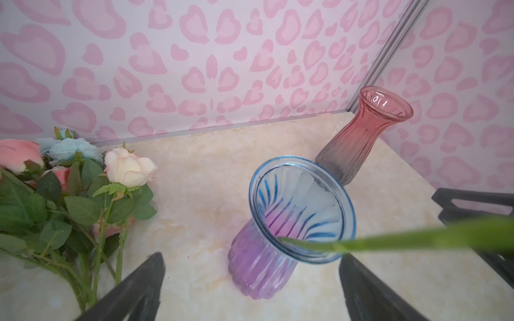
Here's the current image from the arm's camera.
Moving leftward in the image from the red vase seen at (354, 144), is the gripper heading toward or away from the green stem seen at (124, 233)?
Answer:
toward
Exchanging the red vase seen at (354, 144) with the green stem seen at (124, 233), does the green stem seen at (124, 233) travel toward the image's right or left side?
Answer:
right
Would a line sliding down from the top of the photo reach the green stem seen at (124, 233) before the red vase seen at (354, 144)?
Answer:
no
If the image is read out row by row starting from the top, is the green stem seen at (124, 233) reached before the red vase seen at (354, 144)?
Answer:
no
